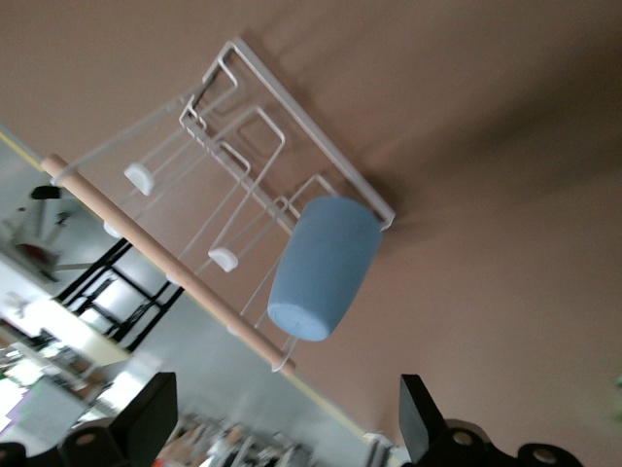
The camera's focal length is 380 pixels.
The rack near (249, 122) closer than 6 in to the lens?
no

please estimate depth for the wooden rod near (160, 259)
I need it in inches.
11.3 in

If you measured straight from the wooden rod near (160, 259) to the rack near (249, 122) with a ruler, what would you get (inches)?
6.7 in

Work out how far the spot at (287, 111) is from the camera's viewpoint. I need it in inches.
13.6 in

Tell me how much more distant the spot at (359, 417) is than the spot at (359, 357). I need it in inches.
8.1 in

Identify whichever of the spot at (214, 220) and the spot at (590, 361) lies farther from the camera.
the spot at (214, 220)

